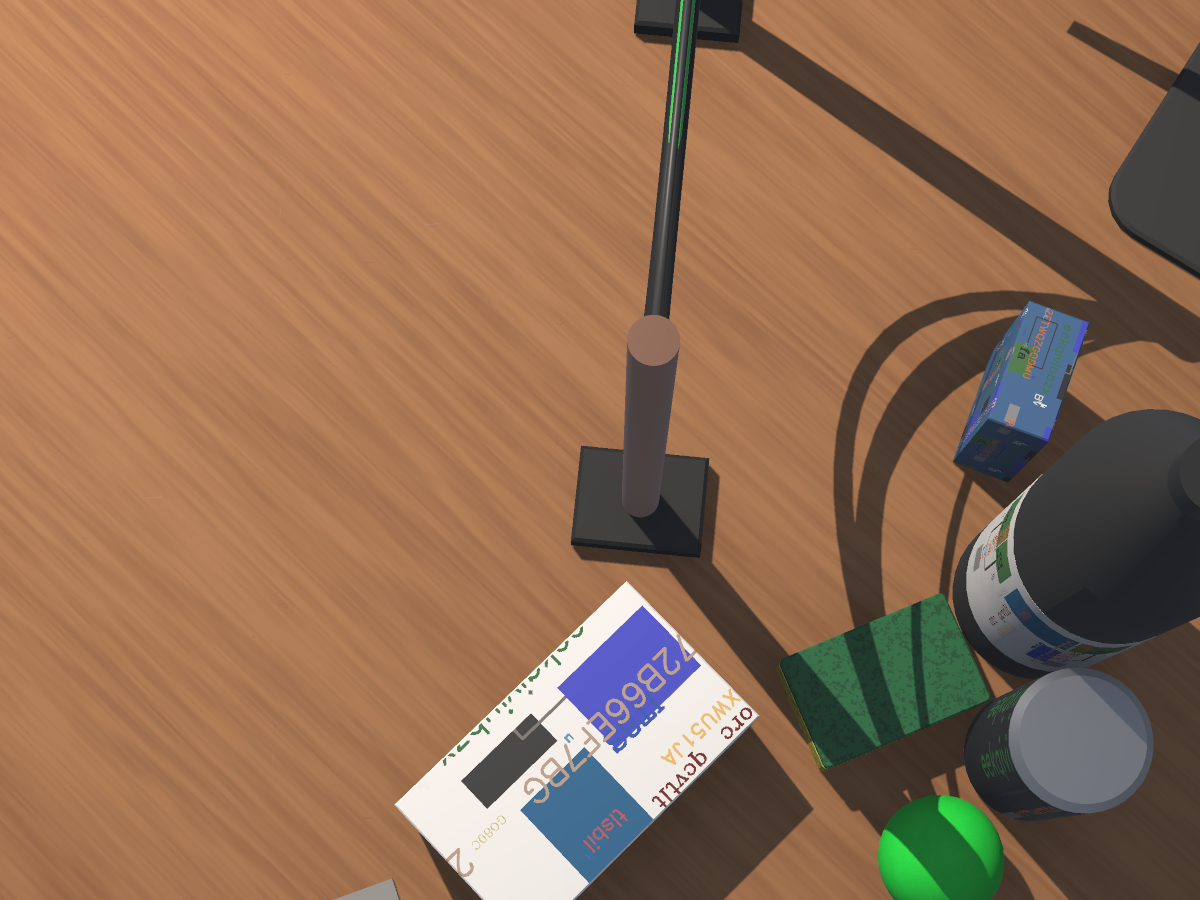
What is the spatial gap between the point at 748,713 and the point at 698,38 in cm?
38.6

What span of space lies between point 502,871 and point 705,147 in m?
0.411

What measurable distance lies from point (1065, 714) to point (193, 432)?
0.476m

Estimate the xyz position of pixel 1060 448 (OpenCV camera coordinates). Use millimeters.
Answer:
(246, -1, 1025)

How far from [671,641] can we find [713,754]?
5.8 cm

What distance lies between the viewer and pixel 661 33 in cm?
107.3

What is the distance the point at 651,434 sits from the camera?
0.817 meters

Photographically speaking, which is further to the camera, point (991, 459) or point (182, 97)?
point (182, 97)

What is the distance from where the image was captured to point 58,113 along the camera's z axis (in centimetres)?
106.9

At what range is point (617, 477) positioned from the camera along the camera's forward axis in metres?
1.007

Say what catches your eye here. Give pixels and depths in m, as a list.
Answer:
- sponge [882,682]: 0.968 m
- can [1059,746]: 0.870 m

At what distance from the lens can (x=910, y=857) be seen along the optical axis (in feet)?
3.034

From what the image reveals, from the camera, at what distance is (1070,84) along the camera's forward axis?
3.512 ft

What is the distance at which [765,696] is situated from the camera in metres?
0.997

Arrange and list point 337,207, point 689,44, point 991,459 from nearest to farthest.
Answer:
point 689,44
point 991,459
point 337,207

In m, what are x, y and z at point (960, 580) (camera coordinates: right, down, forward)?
(0.186, 0.067, 0.987)

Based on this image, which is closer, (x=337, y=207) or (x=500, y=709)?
(x=500, y=709)

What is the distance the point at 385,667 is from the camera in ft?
3.284
